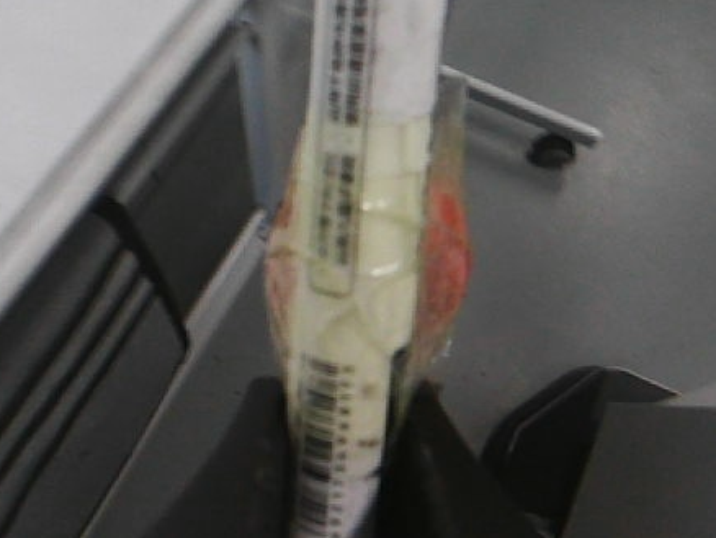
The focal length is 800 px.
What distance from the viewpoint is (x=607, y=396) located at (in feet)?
3.24

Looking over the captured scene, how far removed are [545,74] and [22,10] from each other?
1.13 meters

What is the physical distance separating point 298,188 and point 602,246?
117.1 cm

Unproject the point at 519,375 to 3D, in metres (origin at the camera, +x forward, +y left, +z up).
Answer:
(1.127, -0.221, -0.145)

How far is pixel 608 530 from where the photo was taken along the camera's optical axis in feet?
2.59

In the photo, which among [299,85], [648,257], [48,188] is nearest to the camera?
[48,188]

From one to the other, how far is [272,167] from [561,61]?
0.83 m

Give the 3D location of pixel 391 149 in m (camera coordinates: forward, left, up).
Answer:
(0.091, -0.004, 0.014)

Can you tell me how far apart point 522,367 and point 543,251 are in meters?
0.18

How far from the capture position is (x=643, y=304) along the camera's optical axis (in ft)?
3.86

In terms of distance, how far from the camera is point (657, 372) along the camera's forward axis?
1.14m

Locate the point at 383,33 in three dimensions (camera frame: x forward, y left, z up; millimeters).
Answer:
(87, -3, 26)

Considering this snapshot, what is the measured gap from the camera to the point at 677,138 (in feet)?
4.19

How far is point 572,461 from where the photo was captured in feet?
3.11

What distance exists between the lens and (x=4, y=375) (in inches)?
15.42

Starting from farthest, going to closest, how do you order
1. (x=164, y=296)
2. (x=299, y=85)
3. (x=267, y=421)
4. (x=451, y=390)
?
(x=451, y=390) > (x=299, y=85) > (x=164, y=296) > (x=267, y=421)

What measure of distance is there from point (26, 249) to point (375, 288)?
237mm

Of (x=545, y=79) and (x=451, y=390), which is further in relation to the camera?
(x=545, y=79)

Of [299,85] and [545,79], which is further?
[545,79]

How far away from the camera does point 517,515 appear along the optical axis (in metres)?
0.08

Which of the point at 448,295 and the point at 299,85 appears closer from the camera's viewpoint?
the point at 448,295

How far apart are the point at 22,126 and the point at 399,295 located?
9.32 inches

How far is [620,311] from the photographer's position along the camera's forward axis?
117.1 cm
